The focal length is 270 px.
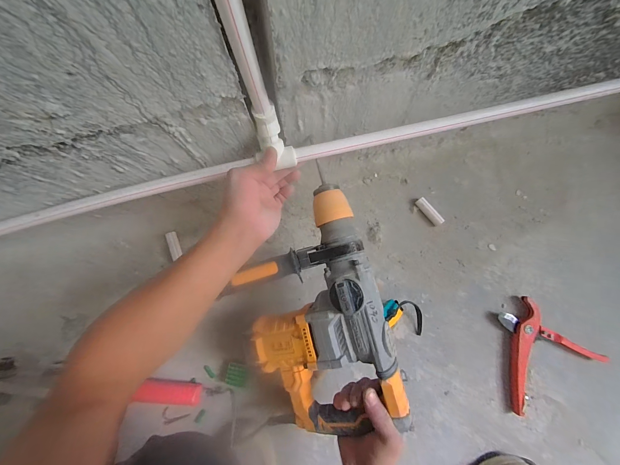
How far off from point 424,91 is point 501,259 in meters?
0.38

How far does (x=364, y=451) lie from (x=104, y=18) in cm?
51.6

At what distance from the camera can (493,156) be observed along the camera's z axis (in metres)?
0.58

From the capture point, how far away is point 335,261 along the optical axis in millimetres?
389

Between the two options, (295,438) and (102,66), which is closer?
(102,66)

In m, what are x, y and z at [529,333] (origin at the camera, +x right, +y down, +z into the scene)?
(0.414, 0.191, 0.518)

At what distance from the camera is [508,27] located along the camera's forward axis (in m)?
0.31

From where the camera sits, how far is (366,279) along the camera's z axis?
0.37 meters

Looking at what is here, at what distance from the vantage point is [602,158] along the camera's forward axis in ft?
1.95

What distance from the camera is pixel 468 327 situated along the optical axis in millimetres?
544

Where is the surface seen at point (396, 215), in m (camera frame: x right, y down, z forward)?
(0.184, -0.036, 0.581)

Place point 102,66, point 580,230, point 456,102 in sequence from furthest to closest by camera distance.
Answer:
point 580,230
point 456,102
point 102,66

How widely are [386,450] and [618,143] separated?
30.69 inches

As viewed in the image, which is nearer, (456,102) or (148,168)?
(148,168)

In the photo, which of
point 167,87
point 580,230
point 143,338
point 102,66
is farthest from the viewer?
point 580,230

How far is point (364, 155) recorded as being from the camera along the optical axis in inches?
21.95

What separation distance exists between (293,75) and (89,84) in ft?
0.60

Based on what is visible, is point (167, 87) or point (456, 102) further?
point (456, 102)

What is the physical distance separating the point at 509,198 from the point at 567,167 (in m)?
0.15

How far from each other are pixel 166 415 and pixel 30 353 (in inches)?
12.18

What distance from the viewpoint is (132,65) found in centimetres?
22.6

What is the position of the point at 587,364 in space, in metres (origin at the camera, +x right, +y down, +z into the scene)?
(0.547, 0.260, 0.542)

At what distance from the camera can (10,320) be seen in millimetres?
560
